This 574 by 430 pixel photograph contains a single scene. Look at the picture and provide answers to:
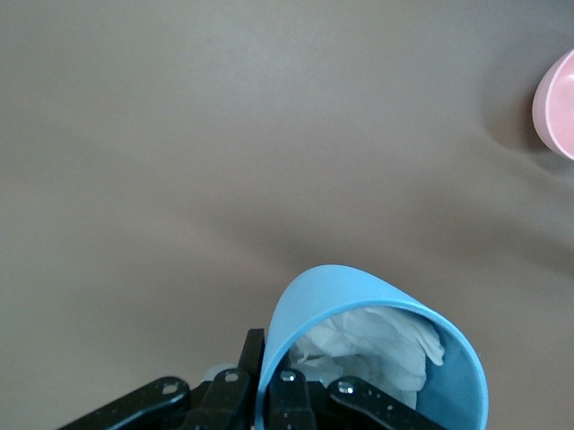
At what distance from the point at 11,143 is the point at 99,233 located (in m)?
0.145

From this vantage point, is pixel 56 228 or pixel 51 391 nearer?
pixel 56 228

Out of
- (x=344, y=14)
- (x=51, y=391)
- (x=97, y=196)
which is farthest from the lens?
(x=51, y=391)

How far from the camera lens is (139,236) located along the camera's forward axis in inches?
17.37

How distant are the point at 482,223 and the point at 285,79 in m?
0.303

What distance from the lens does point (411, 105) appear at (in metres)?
0.406

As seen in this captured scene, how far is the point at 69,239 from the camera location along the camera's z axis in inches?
17.38

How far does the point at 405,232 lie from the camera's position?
0.441m

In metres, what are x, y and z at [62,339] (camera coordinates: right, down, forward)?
(-0.313, 0.167, 0.474)

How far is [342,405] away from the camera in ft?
0.339

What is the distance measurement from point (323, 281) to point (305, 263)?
295 mm

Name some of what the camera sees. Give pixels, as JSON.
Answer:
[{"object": "cup", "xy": [377, 309]}]

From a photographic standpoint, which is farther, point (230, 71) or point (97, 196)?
point (97, 196)

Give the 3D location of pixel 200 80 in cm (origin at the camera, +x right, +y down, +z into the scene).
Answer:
(-10.3, -16.0, 39.9)

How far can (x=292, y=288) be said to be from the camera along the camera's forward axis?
175mm

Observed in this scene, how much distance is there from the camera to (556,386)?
0.496 m

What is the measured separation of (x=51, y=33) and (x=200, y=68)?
16.9 cm

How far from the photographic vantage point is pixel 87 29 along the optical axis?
0.386m
